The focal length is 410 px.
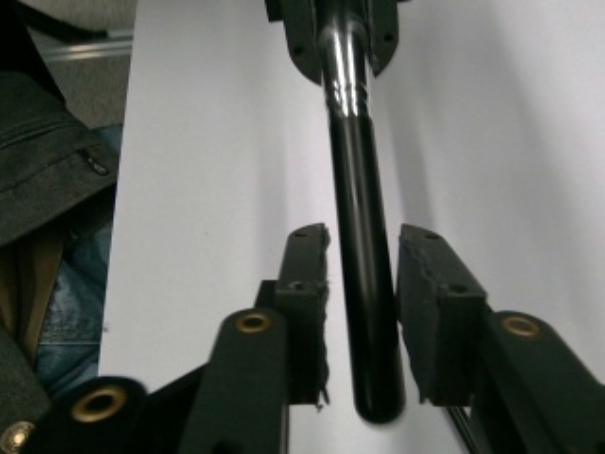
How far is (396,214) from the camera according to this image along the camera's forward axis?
0.190 meters

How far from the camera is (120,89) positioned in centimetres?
103.1

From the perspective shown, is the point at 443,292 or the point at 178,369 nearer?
the point at 443,292

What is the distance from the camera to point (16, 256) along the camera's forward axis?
28.9 centimetres

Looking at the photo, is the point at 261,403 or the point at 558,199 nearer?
the point at 261,403

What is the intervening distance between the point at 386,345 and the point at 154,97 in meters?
0.199

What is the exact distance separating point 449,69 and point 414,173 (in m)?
0.070

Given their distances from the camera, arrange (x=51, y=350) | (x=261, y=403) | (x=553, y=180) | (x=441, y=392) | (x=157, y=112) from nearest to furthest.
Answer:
1. (x=261, y=403)
2. (x=441, y=392)
3. (x=553, y=180)
4. (x=157, y=112)
5. (x=51, y=350)

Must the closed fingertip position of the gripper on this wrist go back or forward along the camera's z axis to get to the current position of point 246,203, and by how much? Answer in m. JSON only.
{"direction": "forward", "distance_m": 0.087}

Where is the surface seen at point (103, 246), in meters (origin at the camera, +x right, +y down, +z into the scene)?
(-0.151, 0.015, 0.318)

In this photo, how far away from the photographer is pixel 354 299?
9.2 centimetres

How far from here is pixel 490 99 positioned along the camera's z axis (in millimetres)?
211

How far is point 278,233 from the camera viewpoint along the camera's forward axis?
0.191 metres

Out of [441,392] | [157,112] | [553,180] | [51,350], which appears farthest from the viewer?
[51,350]

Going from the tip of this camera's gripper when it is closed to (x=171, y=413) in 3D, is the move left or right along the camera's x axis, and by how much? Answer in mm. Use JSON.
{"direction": "left", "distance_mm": 34}

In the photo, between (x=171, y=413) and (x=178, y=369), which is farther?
(x=178, y=369)

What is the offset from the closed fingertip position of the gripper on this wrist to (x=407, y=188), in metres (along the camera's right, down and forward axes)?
(0.036, -0.025, 0.083)

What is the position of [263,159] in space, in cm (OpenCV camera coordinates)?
(-1.9, -3.4, 20.8)

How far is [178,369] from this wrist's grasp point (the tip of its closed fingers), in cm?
10.2

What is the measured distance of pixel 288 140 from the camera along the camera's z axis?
0.211m

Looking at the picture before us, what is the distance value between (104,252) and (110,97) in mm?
850

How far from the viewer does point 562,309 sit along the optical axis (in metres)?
0.165

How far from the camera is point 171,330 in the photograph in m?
0.177

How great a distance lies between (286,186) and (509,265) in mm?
108

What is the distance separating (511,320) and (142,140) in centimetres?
20.2

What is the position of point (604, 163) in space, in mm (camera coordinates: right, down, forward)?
(145, -31, 190)

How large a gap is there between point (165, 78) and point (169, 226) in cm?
9.3
